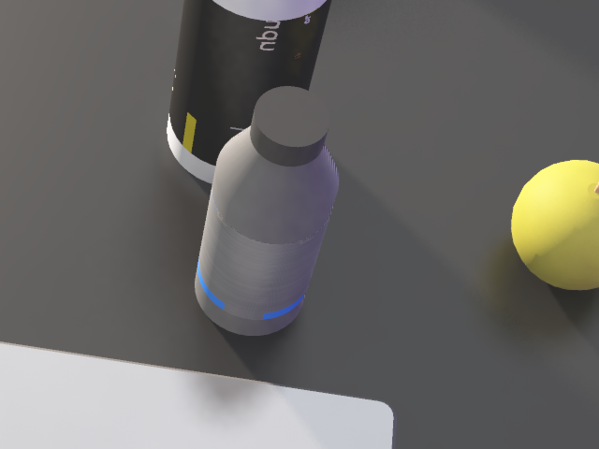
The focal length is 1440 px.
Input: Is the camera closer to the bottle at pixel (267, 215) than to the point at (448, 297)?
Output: Yes
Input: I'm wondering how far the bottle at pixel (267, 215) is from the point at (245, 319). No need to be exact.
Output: It comes to 8cm.
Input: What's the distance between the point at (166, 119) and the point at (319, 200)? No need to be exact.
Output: 16cm or so.
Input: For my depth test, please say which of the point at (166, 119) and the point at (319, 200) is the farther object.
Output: That's the point at (166, 119).
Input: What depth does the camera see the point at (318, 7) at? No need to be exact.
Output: Its depth is about 61cm.
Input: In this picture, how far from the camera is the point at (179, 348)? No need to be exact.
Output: 65cm or so.
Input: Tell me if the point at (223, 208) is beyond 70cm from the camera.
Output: No
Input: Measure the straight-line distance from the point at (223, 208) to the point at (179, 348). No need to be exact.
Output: Close to 9cm.
